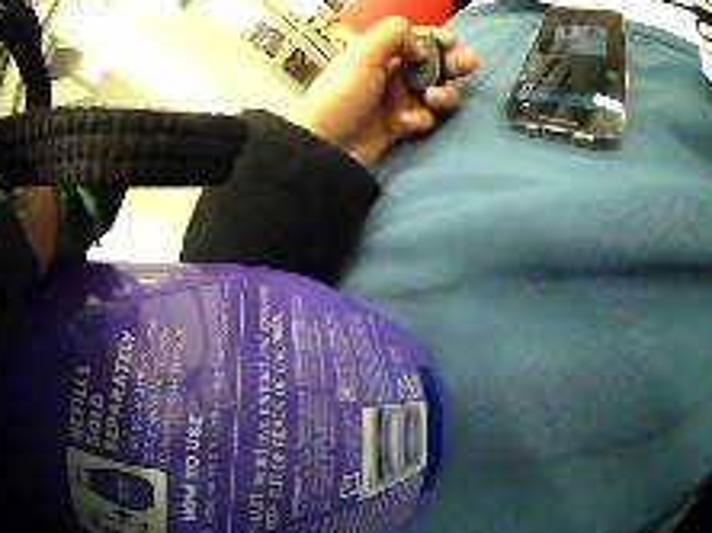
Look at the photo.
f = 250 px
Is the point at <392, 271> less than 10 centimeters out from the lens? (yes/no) No.
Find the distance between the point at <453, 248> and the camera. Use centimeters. Somewhere near 14.8 centimeters.
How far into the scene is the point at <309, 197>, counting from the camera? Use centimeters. 18.1 centimeters, roughly.
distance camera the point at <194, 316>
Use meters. I'd estimate 0.072 meters.
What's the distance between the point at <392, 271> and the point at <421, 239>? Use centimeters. Around 3.2 centimeters.
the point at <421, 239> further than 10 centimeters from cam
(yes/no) Yes.
